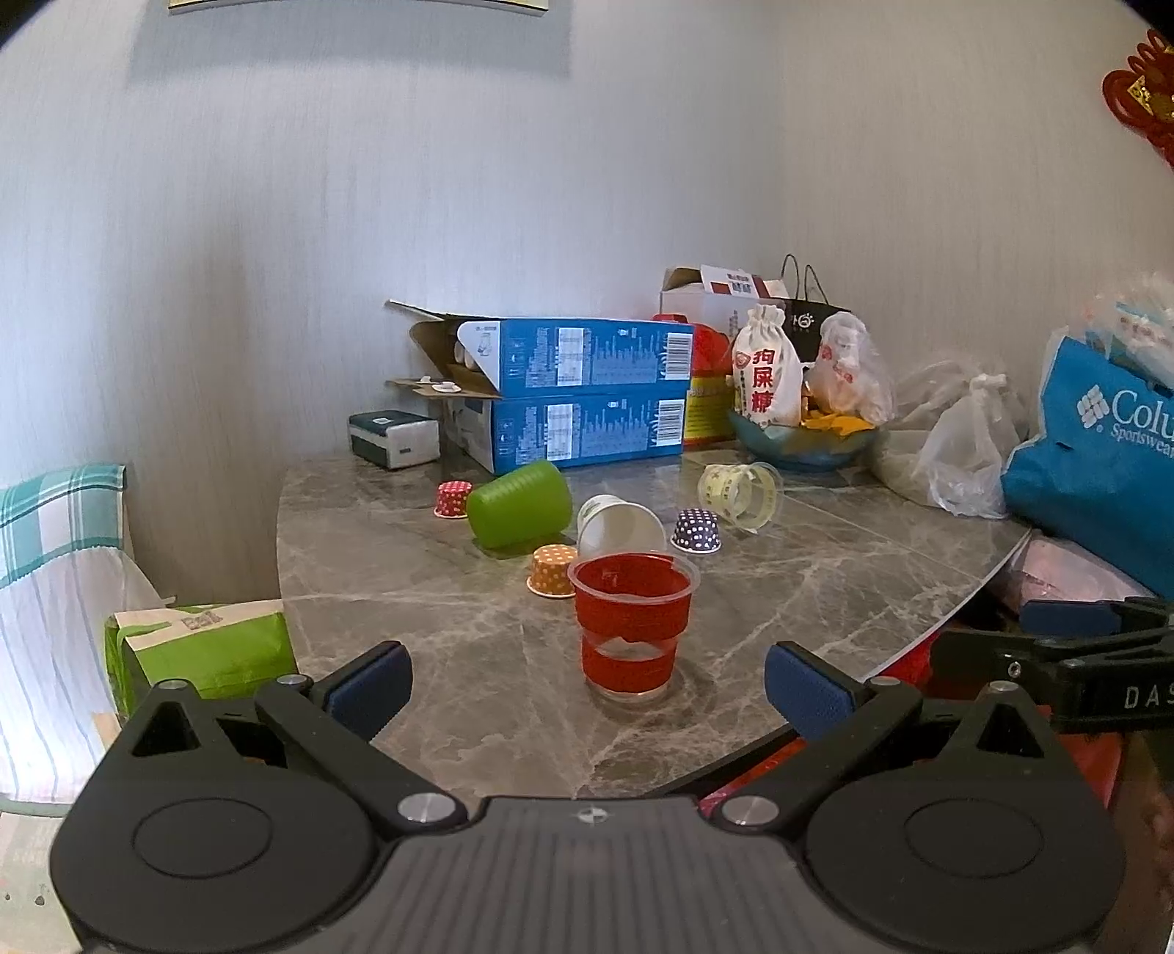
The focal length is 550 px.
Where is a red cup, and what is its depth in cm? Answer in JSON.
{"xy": [633, 601], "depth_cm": 28.1}
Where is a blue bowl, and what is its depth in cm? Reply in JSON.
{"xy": [792, 448], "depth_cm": 71.9}
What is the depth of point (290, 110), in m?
0.563
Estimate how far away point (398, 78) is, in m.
0.627
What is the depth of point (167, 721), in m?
0.071
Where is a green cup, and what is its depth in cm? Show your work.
Pixel: (523, 505)
Opposite edges: (470, 528), (568, 488)
Span in the image = √((568 - 470)² + (528 - 488)²) = 106 px
Real span ≈ 9.6 cm
Distance = focal length · real span / span in the image = 550 · 9.6 / 106 = 49.8 cm
